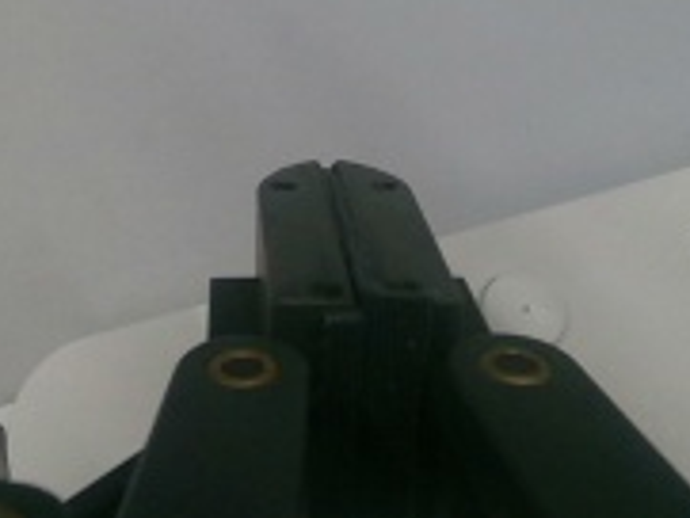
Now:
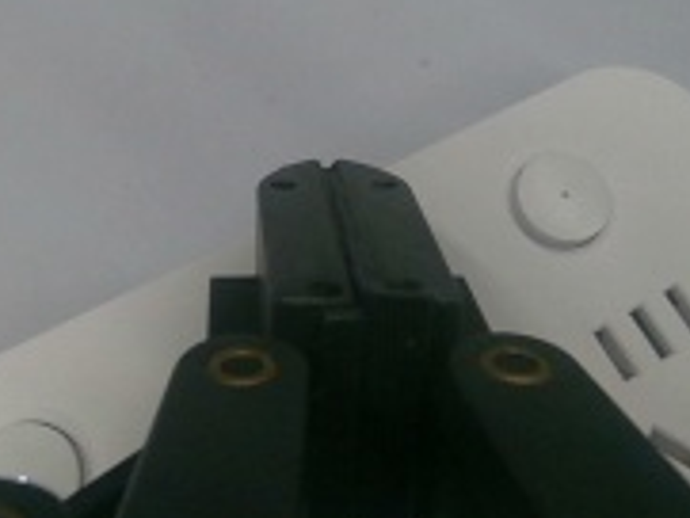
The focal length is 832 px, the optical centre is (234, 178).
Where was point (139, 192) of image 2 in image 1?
[534, 134]
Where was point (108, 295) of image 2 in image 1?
[509, 209]
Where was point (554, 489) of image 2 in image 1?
on the gripper
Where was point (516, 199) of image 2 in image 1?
out of view
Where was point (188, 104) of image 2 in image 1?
[575, 72]
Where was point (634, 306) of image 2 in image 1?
out of view
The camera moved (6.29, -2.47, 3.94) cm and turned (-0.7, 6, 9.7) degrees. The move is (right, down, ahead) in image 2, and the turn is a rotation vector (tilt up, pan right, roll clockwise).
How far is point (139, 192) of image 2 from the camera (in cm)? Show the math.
Same point in image 1: (534, 134)
Lens distortion: small
With the camera's turn undone = (534, 134) rotated by (0.7, -6, -9.7) degrees = (427, 84)
Disparity in x = 427 - 139 = 288 px
Pixels from centre = 427 - 234 = 193 px
Depth = (focal length × move right - pixels from centre × move ahead) / disparity = (832 × 6.29 - 193 × 3.94) / 288 = (5233.28 - 760.42) / 288 = 4472.86 / 288 = 15.5 cm
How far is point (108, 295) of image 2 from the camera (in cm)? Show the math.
Same point in image 1: (509, 209)
Lens distortion: small
With the camera's turn undone = (509, 209) rotated by (0.7, -6, -9.7) degrees = (416, 160)
Disparity in x = 416 - 108 = 308 px
Pixels from centre = 416 - 234 = 182 px
Depth = (focal length × move right - pixels from centre × move ahead) / disparity = (832 × 6.29 - 182 × 3.94) / 308 = (5233.28 - 717.08) / 308 = 4516.2 / 308 = 14.7 cm
